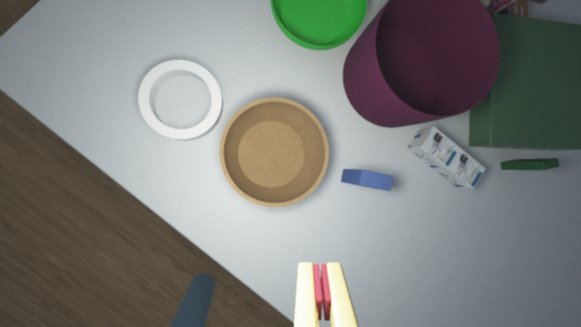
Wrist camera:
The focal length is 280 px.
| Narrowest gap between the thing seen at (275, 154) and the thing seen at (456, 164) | 14.4 centimetres |
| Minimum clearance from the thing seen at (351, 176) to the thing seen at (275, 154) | 4.2 centimetres |
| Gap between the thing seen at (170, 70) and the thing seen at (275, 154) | 2.5 centimetres |
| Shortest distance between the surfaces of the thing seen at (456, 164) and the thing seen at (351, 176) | 7.3 centimetres |
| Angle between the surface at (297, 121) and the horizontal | 71° |
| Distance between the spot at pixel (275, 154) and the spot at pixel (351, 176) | 10.8 centimetres |
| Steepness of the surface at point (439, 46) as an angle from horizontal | 87° |
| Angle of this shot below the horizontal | 81° |
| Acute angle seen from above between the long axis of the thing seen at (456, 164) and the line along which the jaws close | 36° |
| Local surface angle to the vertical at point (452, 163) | 89° |
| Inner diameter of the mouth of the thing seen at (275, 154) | 12.1 centimetres |
